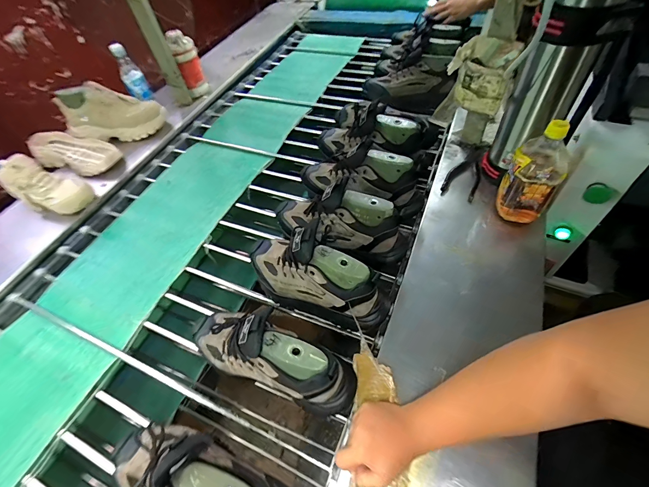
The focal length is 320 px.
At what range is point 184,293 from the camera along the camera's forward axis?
3.654 ft

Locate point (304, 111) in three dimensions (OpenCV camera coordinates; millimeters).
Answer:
(-71, -458, 1094)

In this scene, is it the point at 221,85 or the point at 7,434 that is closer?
the point at 7,434

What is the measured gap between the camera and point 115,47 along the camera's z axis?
1.019 meters

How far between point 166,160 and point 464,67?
908mm

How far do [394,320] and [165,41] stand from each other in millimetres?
1109

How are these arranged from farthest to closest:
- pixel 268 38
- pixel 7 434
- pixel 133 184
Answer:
pixel 268 38 > pixel 133 184 > pixel 7 434

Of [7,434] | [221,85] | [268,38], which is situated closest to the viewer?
[7,434]

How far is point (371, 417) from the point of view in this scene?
0.435m

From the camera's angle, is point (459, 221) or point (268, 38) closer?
point (459, 221)

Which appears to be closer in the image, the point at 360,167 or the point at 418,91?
the point at 360,167

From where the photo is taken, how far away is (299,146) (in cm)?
100.7

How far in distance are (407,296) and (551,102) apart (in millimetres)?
457

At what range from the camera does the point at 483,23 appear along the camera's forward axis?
140.8cm

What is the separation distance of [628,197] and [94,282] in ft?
3.756

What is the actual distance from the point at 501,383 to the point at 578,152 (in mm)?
509

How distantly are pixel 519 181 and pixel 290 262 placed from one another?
0.455m

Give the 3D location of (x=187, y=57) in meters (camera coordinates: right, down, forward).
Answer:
(-0.473, -0.643, 1.090)

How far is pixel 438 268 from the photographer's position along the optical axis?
621 mm

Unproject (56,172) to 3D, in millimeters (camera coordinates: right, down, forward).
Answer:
(-857, -226, 1008)

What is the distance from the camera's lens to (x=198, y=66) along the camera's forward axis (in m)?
1.143

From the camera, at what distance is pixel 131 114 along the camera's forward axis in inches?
40.25

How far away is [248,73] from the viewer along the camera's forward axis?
1.397 metres
